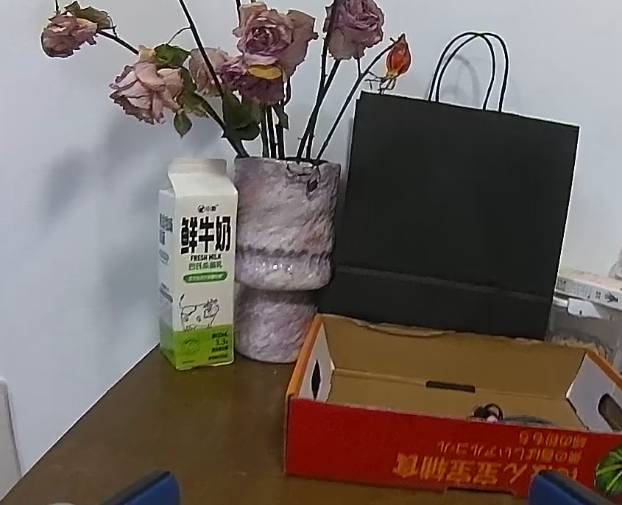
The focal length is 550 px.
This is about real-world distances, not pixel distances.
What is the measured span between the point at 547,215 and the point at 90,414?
1.729ft

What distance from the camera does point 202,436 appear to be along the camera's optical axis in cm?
46.8

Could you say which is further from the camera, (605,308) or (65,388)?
(65,388)

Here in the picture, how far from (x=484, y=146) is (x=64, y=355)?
2.299ft

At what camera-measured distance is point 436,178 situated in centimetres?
60.1

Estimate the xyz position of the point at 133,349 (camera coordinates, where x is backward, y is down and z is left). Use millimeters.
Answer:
(-805, 142, 274)

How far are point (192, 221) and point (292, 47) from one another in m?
0.211

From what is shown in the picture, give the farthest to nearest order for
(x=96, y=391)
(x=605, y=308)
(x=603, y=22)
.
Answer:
(x=96, y=391), (x=603, y=22), (x=605, y=308)

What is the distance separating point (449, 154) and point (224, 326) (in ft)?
1.055

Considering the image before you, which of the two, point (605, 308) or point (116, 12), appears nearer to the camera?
point (605, 308)

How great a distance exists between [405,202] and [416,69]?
0.675 ft

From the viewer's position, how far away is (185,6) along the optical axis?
2.343ft

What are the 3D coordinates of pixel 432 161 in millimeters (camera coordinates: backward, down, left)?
(-600, -104, -134)

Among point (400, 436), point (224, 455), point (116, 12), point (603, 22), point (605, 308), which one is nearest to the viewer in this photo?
point (400, 436)

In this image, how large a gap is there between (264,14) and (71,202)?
0.453m

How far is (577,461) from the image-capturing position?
383mm

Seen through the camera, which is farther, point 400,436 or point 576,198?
point 576,198

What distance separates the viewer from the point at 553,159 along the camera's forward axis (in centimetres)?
56.8

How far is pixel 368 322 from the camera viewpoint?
2.072 ft

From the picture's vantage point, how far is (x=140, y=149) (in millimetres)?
755

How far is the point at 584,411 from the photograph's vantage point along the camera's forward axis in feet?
1.799

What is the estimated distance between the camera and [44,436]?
861mm

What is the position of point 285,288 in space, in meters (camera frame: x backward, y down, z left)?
(-0.626, 0.040, 0.029)
